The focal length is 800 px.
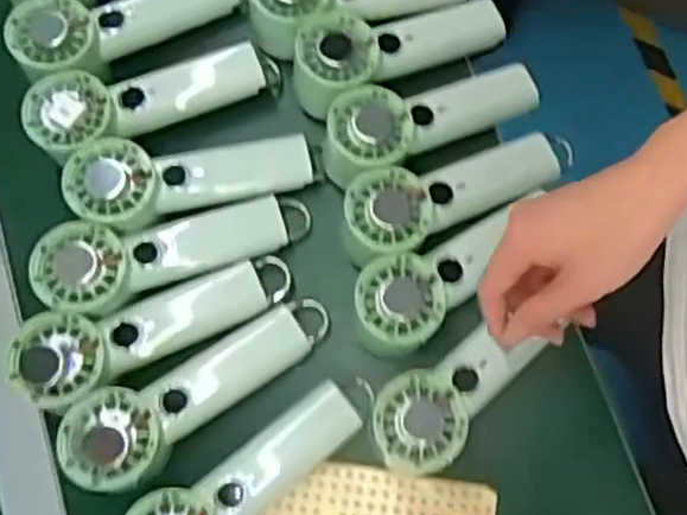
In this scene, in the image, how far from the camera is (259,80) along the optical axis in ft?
2.091

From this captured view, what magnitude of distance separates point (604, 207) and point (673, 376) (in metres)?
0.136

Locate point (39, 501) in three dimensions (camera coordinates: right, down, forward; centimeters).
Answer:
(-22.1, 17.8, 62.5)

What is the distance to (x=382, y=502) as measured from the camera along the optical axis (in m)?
0.586

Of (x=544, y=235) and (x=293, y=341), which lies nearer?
(x=544, y=235)

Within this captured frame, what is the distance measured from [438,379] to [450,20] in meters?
0.292

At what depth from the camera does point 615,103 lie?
135.8cm

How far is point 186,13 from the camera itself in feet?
2.199

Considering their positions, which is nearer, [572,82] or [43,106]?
[43,106]

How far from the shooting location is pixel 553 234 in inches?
16.91

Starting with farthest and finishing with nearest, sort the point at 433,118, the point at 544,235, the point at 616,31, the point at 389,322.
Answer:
1. the point at 616,31
2. the point at 433,118
3. the point at 389,322
4. the point at 544,235

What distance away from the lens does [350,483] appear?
0.591 m

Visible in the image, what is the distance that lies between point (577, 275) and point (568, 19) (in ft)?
3.216

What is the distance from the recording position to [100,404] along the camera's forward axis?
1.850 feet

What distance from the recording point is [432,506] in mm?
579

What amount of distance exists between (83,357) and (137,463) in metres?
0.082

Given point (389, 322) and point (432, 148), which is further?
point (432, 148)

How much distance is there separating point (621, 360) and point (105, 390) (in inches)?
14.41

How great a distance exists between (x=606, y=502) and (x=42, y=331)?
48.6cm

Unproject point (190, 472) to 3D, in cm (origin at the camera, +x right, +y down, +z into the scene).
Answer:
(-10.4, 14.9, 57.6)

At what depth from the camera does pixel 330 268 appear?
0.624 m

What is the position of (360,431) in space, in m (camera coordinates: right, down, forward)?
(0.014, 0.126, 0.586)

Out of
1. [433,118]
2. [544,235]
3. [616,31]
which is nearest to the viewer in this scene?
[544,235]
